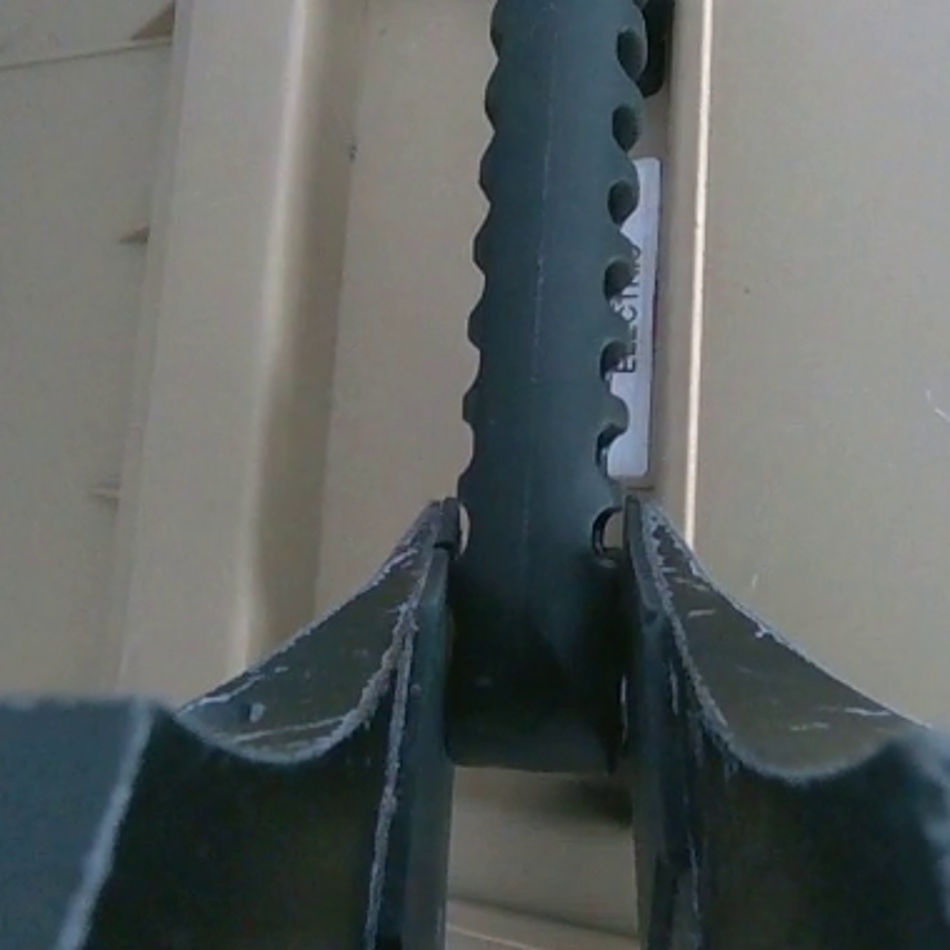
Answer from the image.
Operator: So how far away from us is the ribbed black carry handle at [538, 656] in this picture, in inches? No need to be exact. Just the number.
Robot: 4
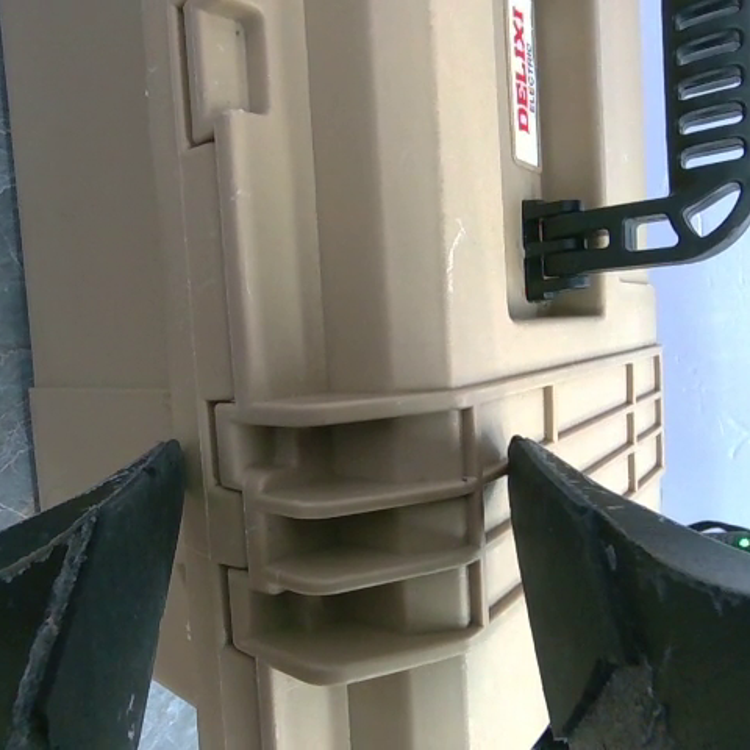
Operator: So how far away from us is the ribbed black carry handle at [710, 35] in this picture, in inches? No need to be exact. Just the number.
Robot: 7
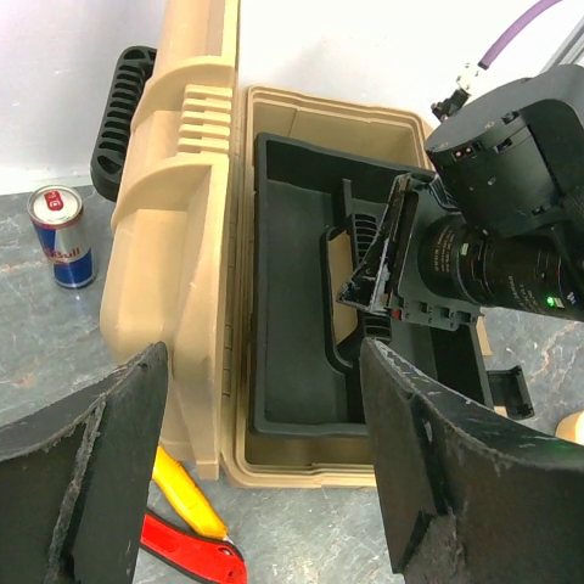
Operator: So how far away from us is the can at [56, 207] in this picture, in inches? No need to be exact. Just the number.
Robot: 19
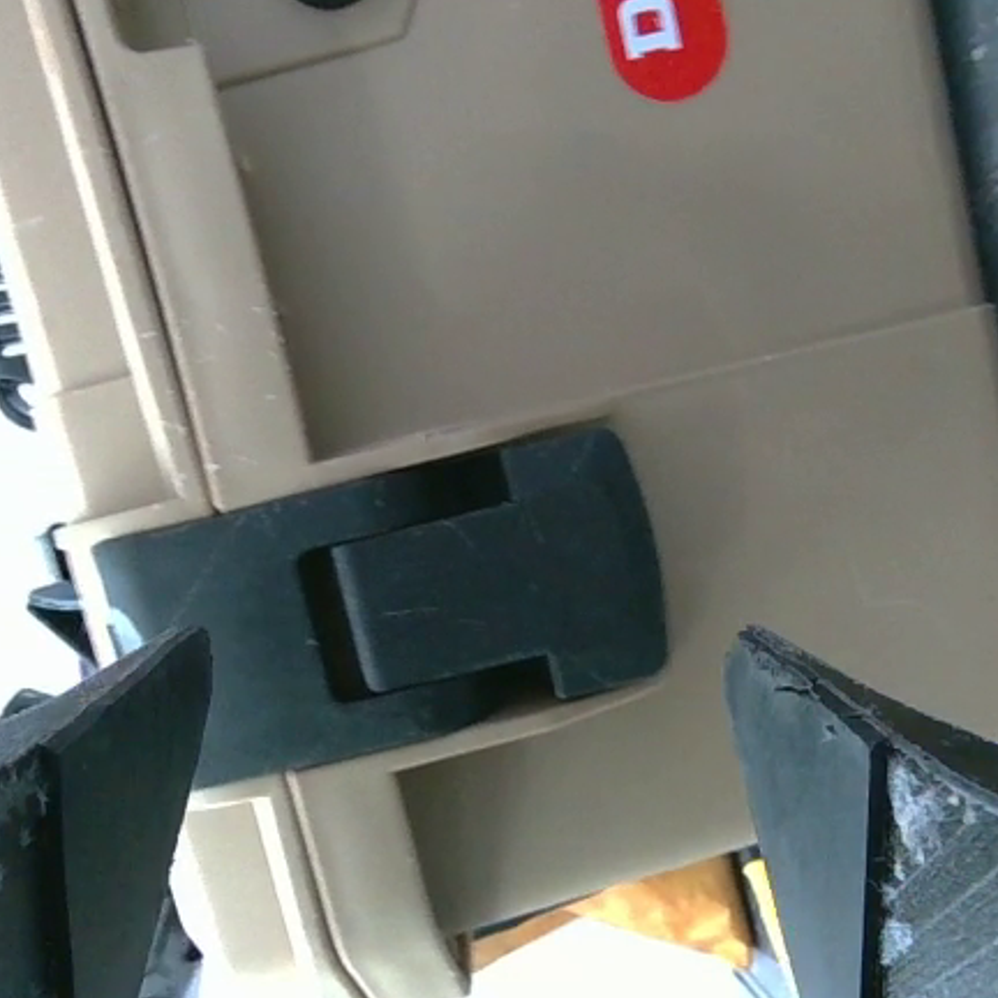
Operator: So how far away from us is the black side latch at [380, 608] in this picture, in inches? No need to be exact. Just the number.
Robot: 7
